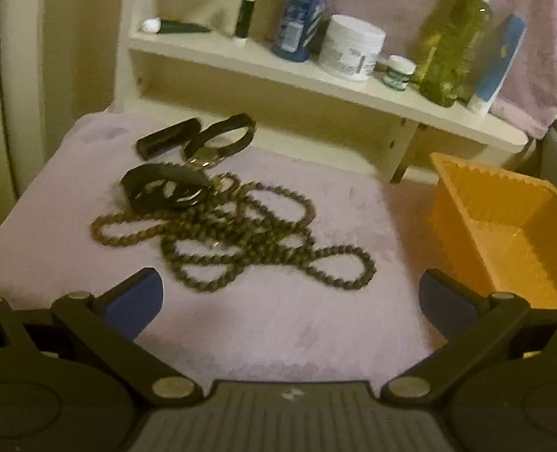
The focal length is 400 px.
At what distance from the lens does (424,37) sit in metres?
0.40

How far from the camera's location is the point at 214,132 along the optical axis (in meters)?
0.37

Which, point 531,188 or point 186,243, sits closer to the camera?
point 186,243

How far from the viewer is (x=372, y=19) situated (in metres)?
0.39

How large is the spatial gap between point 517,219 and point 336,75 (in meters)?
0.28

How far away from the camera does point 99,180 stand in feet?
1.08

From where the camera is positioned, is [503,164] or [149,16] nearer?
[149,16]

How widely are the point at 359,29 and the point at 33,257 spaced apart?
0.36m

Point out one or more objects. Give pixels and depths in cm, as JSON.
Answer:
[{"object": "pale pink cloth", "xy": [291, 318], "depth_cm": 28.4}, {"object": "cream shelf", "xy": [248, 62], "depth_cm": 36.6}, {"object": "tiny jar", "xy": [398, 71], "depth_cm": 39.7}, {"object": "blue-white tube", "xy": [499, 62], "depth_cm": 38.9}, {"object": "yellow-green bottle", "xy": [455, 47], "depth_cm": 36.7}, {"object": "small green stick", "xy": [246, 12], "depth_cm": 37.0}]

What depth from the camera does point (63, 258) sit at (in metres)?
0.26

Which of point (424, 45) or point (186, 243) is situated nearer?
point (186, 243)

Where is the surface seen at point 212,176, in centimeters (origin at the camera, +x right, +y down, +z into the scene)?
(-6.2, -4.6, 37.2)

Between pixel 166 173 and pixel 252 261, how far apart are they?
0.10 metres

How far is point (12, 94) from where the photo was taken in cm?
44.1

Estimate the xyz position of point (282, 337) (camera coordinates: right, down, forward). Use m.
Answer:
(0.002, 0.077, 0.271)

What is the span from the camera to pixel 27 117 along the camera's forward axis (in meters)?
0.47

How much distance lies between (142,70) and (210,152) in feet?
0.47

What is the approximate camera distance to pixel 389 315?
0.31 m
